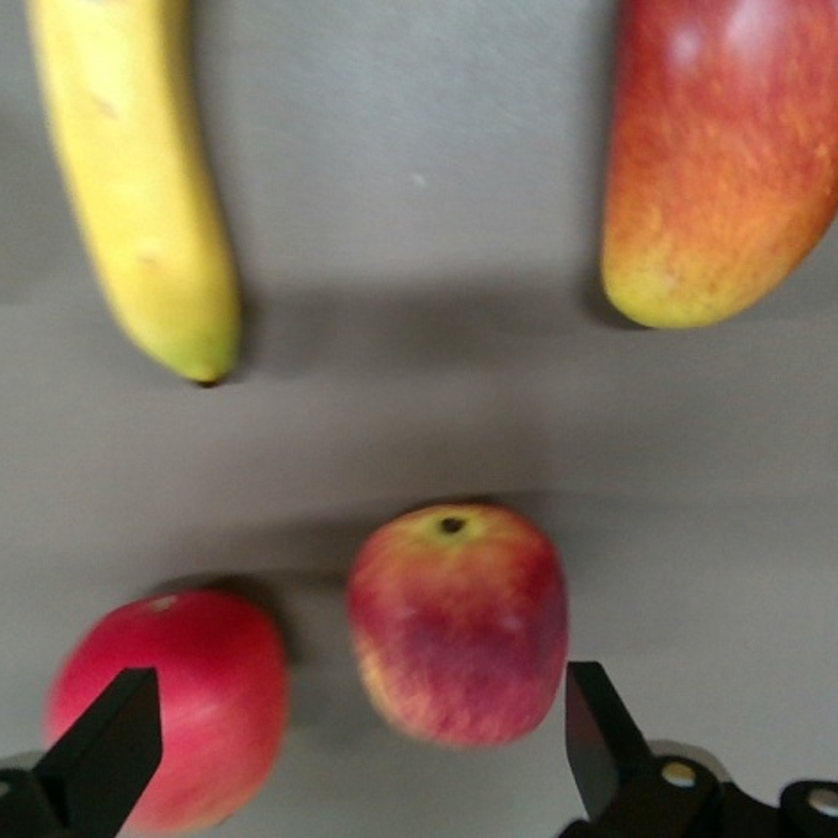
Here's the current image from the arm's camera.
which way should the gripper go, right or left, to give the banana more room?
right
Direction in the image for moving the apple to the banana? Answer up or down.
up
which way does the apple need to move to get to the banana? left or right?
left
